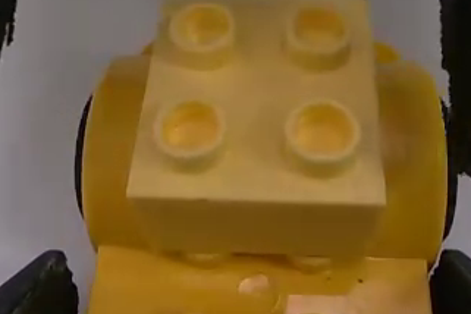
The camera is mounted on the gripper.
Operator: State the gripper-frame displacement from the fingertips to the pale yellow four-stud brick located at (258, 74). Round it.
Robot: right by 0 centimeters / up by 4 centimeters / forward by 0 centimeters
Operator: Looking down from my wrist, is the orange-yellow block located at (121, 294) off to my left? Reply YES or NO.
Robot: YES
